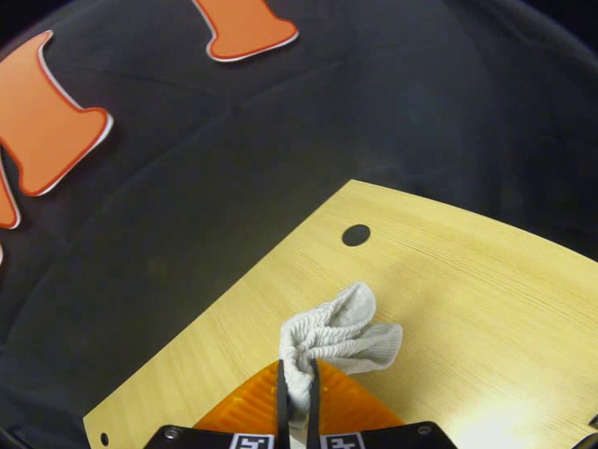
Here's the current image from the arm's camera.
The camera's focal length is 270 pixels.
Is the surface at [474, 284] further back in the scene than the surface at [458, 154]? nope
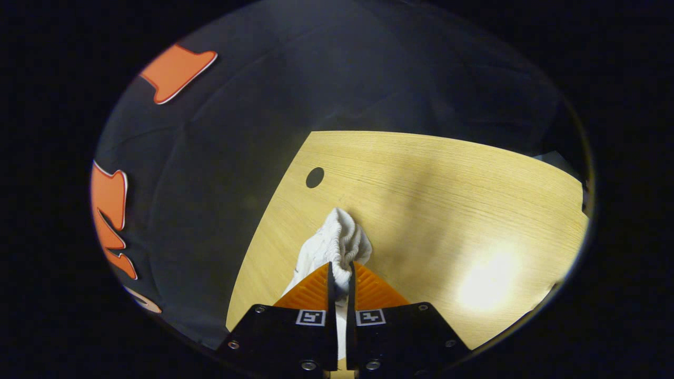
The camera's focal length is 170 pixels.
Is the surface at [245, 125] further back in the scene than the surface at [389, 217]? yep
